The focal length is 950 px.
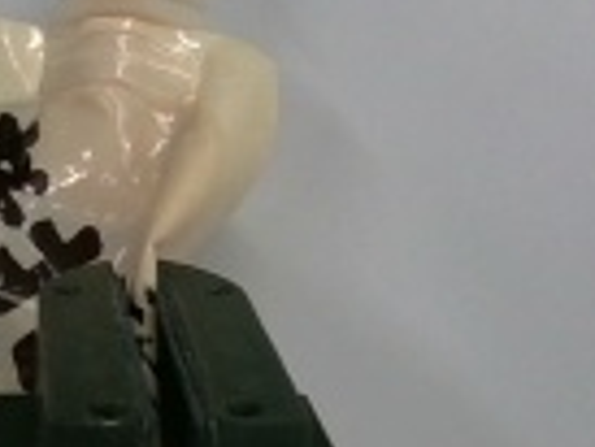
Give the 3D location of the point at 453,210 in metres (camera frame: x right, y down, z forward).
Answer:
(0.022, -0.002, 0.149)

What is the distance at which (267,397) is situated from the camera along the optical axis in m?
0.079

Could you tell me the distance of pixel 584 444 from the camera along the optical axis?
5.52 inches

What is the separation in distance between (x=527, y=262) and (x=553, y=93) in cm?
2.9

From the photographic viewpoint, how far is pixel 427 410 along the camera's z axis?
0.137 m

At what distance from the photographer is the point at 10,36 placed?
11.1cm

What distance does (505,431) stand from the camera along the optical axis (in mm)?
138

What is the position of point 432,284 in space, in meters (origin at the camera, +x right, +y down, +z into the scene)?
(0.018, 0.009, 0.144)

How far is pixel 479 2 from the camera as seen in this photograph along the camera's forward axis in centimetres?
16.4

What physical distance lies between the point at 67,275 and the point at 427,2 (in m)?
0.085

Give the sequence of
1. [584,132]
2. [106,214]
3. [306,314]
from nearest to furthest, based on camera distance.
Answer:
[106,214], [306,314], [584,132]

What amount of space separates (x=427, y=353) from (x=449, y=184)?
27 mm

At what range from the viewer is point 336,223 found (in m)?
0.144

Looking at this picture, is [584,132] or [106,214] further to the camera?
[584,132]

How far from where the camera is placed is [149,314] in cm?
9.7

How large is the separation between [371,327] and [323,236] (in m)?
0.015

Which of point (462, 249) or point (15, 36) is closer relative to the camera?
point (15, 36)

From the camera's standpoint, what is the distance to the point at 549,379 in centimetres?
14.3

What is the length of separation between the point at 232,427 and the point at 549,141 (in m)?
0.096

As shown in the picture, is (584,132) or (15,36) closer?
(15,36)

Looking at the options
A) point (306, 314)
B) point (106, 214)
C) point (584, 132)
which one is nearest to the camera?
point (106, 214)

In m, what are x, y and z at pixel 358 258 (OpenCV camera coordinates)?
(0.008, 0.005, 0.143)
